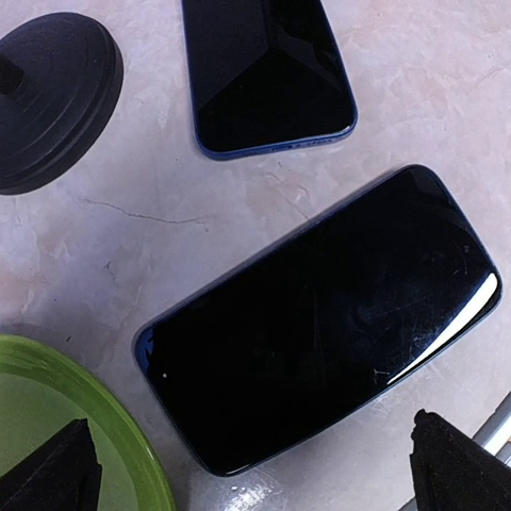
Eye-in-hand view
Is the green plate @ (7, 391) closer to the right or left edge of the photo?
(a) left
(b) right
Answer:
a
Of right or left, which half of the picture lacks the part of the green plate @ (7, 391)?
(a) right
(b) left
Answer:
a
